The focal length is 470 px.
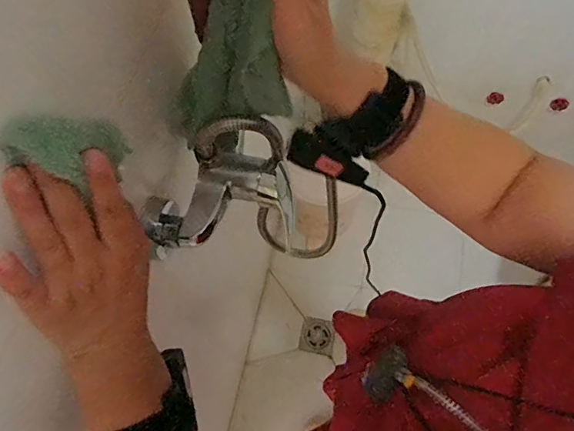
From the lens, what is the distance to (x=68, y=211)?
26.9 centimetres

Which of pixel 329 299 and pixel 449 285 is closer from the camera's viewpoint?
pixel 449 285

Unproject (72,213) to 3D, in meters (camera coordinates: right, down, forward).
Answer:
(-0.123, -0.001, 0.271)

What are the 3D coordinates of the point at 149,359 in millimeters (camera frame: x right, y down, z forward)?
(-96, 101, 330)

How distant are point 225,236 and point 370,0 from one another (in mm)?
806

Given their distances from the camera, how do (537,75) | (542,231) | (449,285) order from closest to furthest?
(542,231) < (449,285) < (537,75)

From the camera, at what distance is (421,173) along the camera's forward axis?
0.420 meters

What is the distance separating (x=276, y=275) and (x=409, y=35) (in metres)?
0.823

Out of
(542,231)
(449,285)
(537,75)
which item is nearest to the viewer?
(542,231)

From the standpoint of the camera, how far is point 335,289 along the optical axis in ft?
5.127

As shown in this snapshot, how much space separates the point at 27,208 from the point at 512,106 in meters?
1.590

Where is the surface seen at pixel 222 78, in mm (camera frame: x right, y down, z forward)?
(-54, -114, 396)

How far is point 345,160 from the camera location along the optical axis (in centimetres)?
40.2

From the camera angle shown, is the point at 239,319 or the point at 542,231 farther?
the point at 239,319

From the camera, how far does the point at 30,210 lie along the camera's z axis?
0.256m

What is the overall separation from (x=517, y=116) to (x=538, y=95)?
0.320 feet

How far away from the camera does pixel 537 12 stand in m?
1.301

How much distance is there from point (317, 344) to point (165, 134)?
3.787 ft

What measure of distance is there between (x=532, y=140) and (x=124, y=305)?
1622 millimetres

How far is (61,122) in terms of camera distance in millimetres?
249

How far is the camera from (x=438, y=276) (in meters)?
1.264

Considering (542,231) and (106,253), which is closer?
(106,253)

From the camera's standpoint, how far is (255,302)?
1.549 metres
